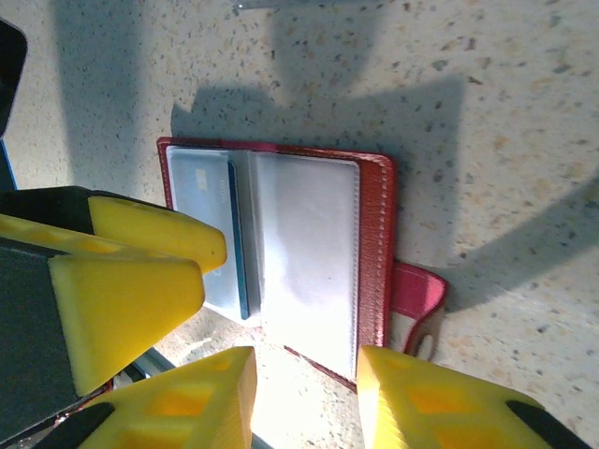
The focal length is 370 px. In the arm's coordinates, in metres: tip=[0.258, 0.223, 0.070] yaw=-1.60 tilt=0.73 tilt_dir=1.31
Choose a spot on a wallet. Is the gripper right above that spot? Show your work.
Wallet: at (304, 215)
Going straight down, the gripper lands at: (410, 284)
Gap right in the image ~ -0.047 m
Gap up in the image ~ 0.020 m
Image right, in the arm's axes = (cos(yaw), sin(yaw)) = (cos(-1.60), sin(-1.60)) = (-0.029, -1.000)
Image up, in the arm's axes = (-sin(yaw), cos(yaw)) = (1.000, -0.029)
Move = gap right * image right + gap up * image up = -0.047 * (-0.029, -1.000) + 0.020 * (1.000, -0.029) = (0.021, 0.046) m
Goal = tip + move = (0.258, 0.223) + (0.021, 0.046) = (0.279, 0.269) m
Distance to move = sqrt(0.021**2 + 0.046**2) = 0.051 m
Lined up (within 0.02 m)? 0.051 >= 0.02, so no
